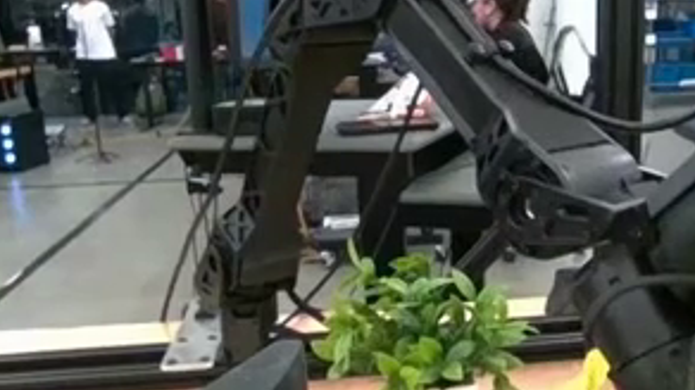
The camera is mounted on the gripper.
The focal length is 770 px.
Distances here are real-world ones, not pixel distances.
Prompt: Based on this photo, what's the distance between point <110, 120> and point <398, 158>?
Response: about 16.5 ft

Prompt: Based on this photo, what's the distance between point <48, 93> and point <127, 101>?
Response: about 1.8 ft

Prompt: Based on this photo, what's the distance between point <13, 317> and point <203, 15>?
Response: about 8.0 ft

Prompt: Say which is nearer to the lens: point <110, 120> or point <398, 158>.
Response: point <398, 158>

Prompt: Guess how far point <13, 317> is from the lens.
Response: about 11.2 ft

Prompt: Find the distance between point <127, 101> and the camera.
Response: about 19.2 ft

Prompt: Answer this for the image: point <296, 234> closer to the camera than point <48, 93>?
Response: yes

